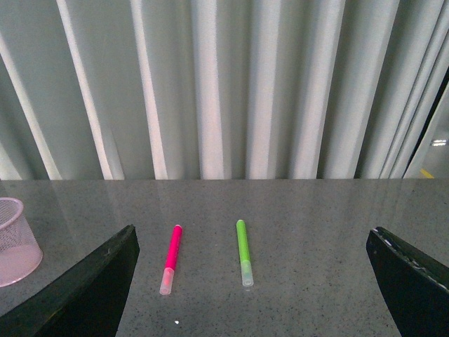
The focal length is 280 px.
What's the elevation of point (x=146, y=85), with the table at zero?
22.7 cm
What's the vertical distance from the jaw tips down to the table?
26.8 cm
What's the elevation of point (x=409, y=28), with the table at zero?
32.2 cm
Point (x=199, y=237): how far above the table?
0.0 cm
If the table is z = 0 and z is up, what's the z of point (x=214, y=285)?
0.0 cm
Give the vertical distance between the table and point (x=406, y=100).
19.4 cm
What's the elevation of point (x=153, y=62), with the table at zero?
26.9 cm
